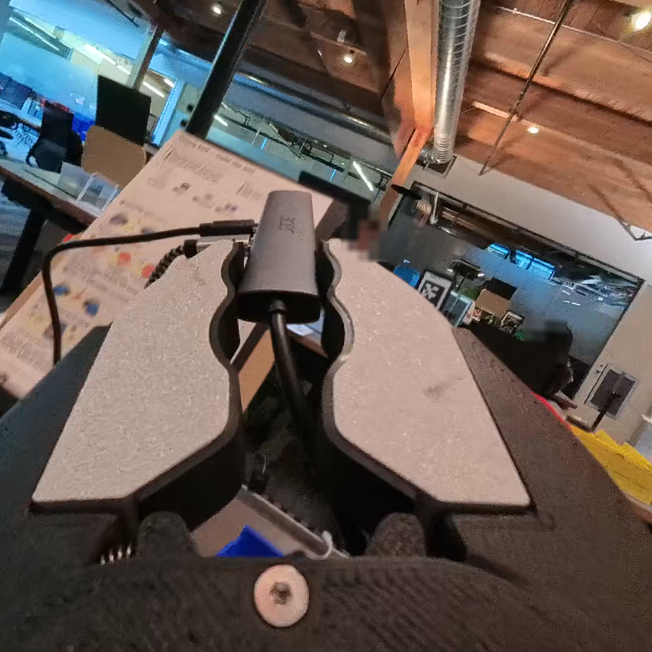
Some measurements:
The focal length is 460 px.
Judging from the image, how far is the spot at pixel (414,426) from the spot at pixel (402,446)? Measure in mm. 4mm
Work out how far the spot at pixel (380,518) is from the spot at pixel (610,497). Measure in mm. 32mm
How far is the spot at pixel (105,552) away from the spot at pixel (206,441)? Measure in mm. 19mm
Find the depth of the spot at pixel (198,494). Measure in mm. 72mm
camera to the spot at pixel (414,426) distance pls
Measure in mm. 78mm
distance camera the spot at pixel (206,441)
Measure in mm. 72mm
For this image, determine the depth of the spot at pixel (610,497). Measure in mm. 72mm
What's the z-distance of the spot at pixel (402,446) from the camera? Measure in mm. 75mm
